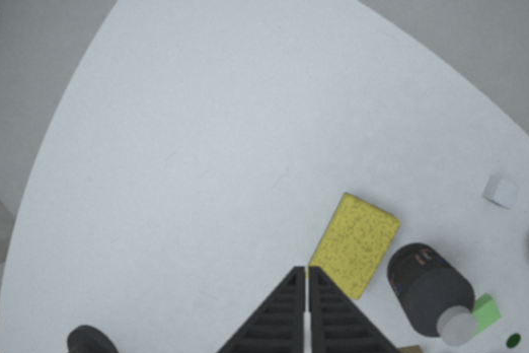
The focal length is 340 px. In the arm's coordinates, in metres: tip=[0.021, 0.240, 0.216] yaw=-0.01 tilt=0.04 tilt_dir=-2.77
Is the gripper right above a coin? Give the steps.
Coin: at (513, 341)
Going straight down, the gripper lands at: (312, 203)
Offset right in the picture ≈ 0.274 m
Offset up in the picture ≈ -0.195 m
Picture right, in the arm's axes = (cos(yaw), sin(yaw)) = (cos(-0.01), sin(-0.01)) = (1.000, -0.010)
Picture up, in the arm's axes = (-sin(yaw), cos(yaw)) = (0.010, 1.000)
Move = offset right · picture right + offset up · picture up = 0.274 · (1.000, -0.010) + (-0.195) · (0.010, 1.000) = (0.272, -0.198) m
New position = tip + move = (0.021, 0.240) + (0.272, -0.198) = (0.293, 0.042) m
Length of the move = √(0.272² + (-0.198)²) = 0.336 m
Lined up (within 0.02 m)? 0.336 ≥ 0.02, so no
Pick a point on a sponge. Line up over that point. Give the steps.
Sponge: at (355, 243)
Going straight down, the gripper lands at: (312, 203)
Offset right in the picture ≈ 0.041 m
Offset up in the picture ≈ -0.035 m
Picture right, in the arm's axes = (cos(yaw), sin(yaw)) = (cos(-0.01), sin(-0.01)) = (1.000, -0.010)
Picture up, in the arm's axes = (-sin(yaw), cos(yaw)) = (0.010, 1.000)
Move = offset right · picture right + offset up · picture up = 0.041 · (1.000, -0.010) + (-0.035) · (0.010, 1.000) = (0.041, -0.035) m
New position = tip + move = (0.021, 0.240) + (0.041, -0.035) = (0.062, 0.205) m
Length of the move = √(0.041² + (-0.035)²) = 0.054 m
Lined up to begin with (within 0.02 m)? 0.054 ≥ 0.02, so no
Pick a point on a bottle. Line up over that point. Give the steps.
Bottle: at (433, 294)
Going straight down, the gripper lands at: (312, 203)
Offset right in the picture ≈ 0.099 m
Offset up in the picture ≈ -0.058 m
Picture right, in the arm's axes = (cos(yaw), sin(yaw)) = (cos(-0.01), sin(-0.01)) = (1.000, -0.010)
Picture up, in the arm's axes = (-sin(yaw), cos(yaw)) = (0.010, 1.000)
Move = offset right · picture right + offset up · picture up = 0.099 · (1.000, -0.010) + (-0.058) · (0.010, 1.000) = (0.098, -0.059) m
New position = tip + move = (0.021, 0.240) + (0.098, -0.059) = (0.119, 0.181) m
Length of the move = √(0.098² + (-0.059)²) = 0.114 m
Lined up to begin with (within 0.02 m)? 0.114 ≥ 0.02, so no
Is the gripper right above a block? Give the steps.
Block: at (484, 312)
Going straight down, the gripper lands at: (312, 203)
Offset right in the picture ≈ 0.205 m
Offset up in the picture ≈ -0.132 m
Picture right, in the arm's axes = (cos(yaw), sin(yaw)) = (cos(-0.01), sin(-0.01)) = (1.000, -0.010)
Picture up, in the arm's axes = (-sin(yaw), cos(yaw)) = (0.010, 1.000)
Move = offset right · picture right + offset up · picture up = 0.205 · (1.000, -0.010) + (-0.132) · (0.010, 1.000) = (0.204, -0.134) m
New position = tip + move = (0.021, 0.240) + (0.204, -0.134) = (0.225, 0.106) m
Length of the move = √(0.204² + (-0.134)²) = 0.244 m
Lined up (within 0.02 m)? 0.244 ≥ 0.02, so no
